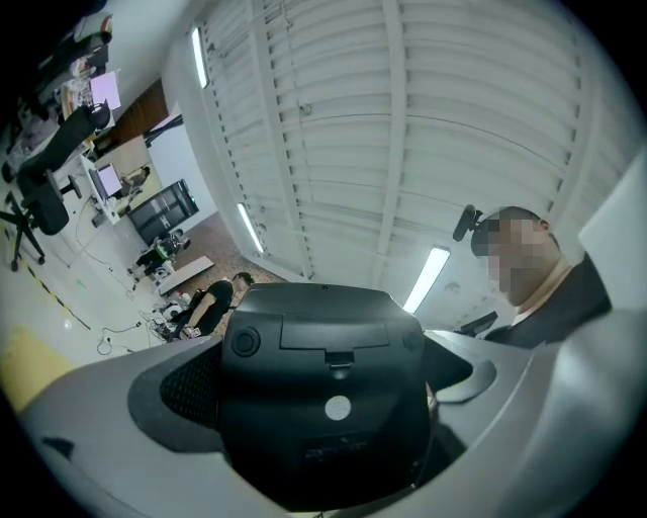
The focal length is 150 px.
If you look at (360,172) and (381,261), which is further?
(381,261)

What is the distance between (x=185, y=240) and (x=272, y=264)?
13.943 ft

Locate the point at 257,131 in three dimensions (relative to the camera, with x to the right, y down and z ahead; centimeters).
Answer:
(-106.2, -199.0, 177.0)

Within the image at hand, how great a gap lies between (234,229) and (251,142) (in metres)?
2.26

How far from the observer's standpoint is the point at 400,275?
7.313 feet

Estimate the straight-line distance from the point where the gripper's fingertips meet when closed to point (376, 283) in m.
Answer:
2.42

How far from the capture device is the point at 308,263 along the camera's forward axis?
10.767 ft

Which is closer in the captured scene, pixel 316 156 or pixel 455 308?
pixel 316 156

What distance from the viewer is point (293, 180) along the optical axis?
6.864 feet

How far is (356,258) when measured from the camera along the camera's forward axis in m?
2.52

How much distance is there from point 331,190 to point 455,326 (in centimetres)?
315.5

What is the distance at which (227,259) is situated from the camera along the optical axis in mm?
4205

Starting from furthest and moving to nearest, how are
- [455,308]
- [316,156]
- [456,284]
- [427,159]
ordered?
[455,308] > [316,156] > [456,284] > [427,159]

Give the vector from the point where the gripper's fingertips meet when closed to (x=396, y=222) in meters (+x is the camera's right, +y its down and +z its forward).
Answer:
(0.829, -0.547, 1.624)

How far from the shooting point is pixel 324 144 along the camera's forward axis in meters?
1.52

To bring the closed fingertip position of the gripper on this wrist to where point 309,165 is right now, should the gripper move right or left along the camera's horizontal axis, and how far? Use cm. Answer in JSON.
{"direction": "left", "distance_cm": 24.2}

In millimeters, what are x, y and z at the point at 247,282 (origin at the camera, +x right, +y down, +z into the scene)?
(-978, 245, 1729)

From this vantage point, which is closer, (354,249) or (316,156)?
(316,156)

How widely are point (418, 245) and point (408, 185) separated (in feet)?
2.47

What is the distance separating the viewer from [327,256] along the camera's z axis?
9.453 ft

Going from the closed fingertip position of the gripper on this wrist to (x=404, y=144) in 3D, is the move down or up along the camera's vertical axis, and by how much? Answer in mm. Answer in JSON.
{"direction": "up", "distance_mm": 1175}

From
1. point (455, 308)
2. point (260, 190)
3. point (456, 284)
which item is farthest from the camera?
point (260, 190)

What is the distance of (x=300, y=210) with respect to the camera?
2434mm

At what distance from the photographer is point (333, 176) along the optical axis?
1762 mm

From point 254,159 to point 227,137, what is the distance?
2.793 feet

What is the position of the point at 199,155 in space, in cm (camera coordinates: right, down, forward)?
(-274.0, -230.4, 230.6)

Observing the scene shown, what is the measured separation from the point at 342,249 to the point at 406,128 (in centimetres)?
187.3
